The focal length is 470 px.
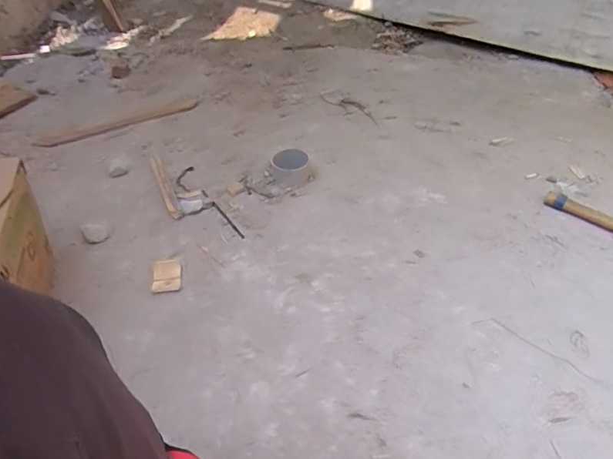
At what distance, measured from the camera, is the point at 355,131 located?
127.1cm

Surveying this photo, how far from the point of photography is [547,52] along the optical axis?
1.61 m

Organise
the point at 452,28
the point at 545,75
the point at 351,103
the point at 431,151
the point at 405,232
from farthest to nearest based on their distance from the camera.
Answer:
the point at 452,28, the point at 545,75, the point at 351,103, the point at 431,151, the point at 405,232

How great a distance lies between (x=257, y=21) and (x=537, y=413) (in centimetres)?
154.9

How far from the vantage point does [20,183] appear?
757mm

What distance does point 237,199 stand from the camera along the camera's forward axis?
107.6 cm

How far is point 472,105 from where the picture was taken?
1.41 metres

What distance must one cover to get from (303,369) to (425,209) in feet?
1.60

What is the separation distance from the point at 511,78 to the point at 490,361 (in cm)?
108.8

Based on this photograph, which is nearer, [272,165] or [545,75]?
[272,165]

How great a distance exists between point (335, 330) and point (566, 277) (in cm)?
48.2

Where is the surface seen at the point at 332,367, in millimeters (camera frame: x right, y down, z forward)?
(44, 232, 786)

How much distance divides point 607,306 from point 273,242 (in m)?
0.66

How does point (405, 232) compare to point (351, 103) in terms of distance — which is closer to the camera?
point (405, 232)

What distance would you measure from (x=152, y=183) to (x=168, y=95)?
352 mm

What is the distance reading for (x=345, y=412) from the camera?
732mm

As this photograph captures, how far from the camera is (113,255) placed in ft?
3.13

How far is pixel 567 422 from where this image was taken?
72.6 cm

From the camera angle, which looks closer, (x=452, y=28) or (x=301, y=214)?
(x=301, y=214)

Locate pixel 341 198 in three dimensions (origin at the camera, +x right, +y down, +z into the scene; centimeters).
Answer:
(8.3, -7.3, 109.6)

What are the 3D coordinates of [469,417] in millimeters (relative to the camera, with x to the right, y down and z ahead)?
(253, 294, 730)

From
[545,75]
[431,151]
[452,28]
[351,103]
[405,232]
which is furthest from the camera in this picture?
[452,28]

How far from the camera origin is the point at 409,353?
0.81 m
